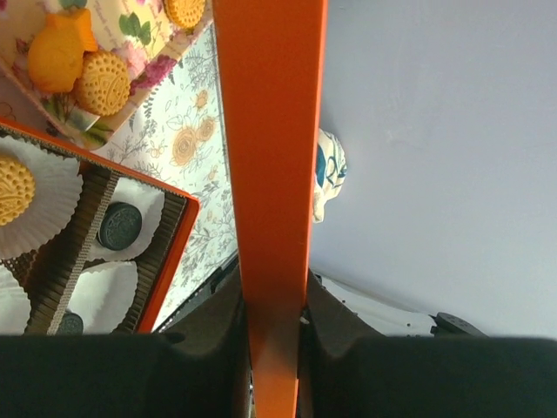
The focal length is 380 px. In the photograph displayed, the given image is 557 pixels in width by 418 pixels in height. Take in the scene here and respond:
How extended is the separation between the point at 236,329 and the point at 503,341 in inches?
2.13

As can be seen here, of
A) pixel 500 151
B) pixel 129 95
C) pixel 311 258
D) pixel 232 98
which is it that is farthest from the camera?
pixel 311 258

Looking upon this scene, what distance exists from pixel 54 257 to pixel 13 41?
151 mm

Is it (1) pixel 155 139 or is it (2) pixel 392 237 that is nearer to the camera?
(1) pixel 155 139

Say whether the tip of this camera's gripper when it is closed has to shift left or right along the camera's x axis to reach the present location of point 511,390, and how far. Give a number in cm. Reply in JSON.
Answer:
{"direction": "right", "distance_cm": 2.0}

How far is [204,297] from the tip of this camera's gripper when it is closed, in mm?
474

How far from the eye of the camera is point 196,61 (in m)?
0.394

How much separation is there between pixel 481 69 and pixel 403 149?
0.197 m

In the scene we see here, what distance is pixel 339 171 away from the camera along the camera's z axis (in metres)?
0.814

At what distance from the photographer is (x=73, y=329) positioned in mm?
341

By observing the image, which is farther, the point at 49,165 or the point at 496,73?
the point at 496,73

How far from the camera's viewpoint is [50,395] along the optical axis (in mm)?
30

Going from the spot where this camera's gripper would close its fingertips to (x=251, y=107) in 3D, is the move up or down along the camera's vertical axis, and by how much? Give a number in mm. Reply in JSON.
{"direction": "up", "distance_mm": 37}

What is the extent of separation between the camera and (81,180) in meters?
0.285

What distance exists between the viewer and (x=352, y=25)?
0.686 meters

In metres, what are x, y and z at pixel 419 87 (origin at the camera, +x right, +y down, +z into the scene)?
(0.261, -0.224, 0.687)

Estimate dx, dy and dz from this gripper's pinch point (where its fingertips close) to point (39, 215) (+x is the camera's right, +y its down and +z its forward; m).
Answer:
(-0.174, -0.016, 0.125)

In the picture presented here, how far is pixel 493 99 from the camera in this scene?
64.4cm

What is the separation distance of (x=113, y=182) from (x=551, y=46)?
663 mm

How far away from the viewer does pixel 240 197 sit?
0.075m

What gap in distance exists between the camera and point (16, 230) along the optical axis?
0.263m

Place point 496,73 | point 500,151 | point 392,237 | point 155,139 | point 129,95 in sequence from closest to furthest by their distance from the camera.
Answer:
point 129,95, point 155,139, point 496,73, point 500,151, point 392,237

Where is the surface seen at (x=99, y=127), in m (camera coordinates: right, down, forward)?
(-0.144, -0.066, 0.302)

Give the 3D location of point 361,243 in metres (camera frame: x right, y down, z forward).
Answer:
(0.207, 0.085, 0.926)

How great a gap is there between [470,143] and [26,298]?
71.6 centimetres

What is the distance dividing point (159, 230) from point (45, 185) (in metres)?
0.127

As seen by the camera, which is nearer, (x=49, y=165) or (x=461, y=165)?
(x=49, y=165)
